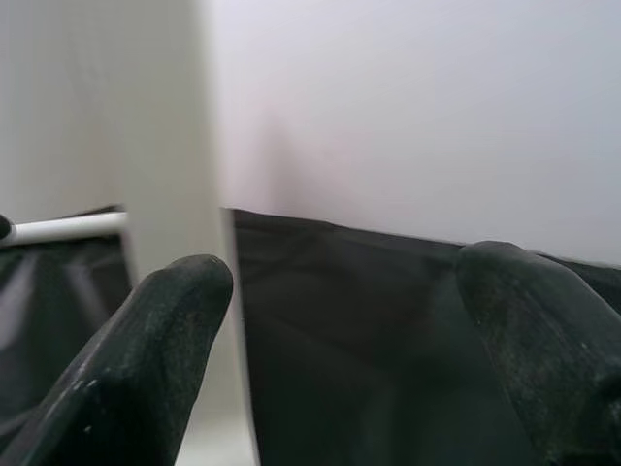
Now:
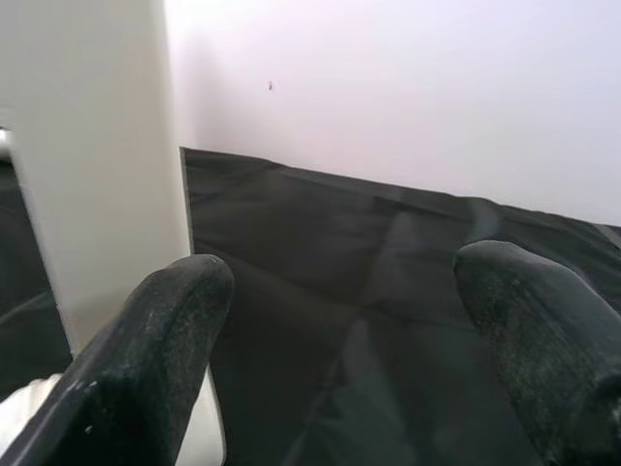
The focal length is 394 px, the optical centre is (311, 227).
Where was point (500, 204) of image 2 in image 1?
hidden
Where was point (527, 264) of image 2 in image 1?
on the gripper
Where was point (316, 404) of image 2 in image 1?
out of view
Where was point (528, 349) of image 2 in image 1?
on the gripper
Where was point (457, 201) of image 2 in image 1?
hidden
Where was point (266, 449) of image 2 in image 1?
out of view
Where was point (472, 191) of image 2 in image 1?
hidden
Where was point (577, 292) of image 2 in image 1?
on the gripper
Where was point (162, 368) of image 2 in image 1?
on the gripper
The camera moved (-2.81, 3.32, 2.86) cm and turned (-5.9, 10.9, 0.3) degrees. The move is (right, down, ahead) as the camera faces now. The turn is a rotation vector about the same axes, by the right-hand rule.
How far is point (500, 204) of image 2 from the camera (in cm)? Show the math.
In image 1: hidden, so can't triangulate
Estimated depth ≈ 47.0 cm
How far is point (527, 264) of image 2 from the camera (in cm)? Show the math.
In image 1: it moves with the camera, so can't triangulate
Estimated depth ≈ 7.7 cm
